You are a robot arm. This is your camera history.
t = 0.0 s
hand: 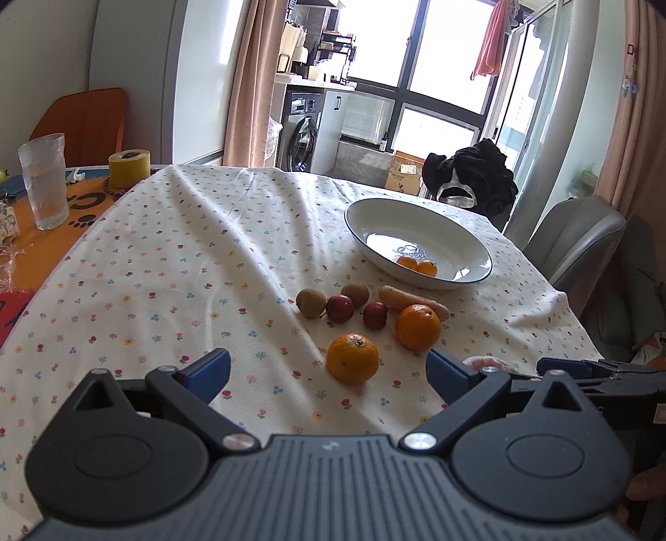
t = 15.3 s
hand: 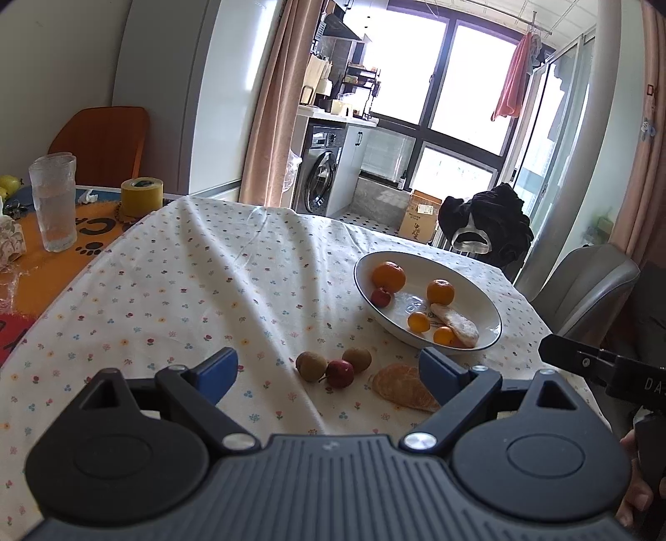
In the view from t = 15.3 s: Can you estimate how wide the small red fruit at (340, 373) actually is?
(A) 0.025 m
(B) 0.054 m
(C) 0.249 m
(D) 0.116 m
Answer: A
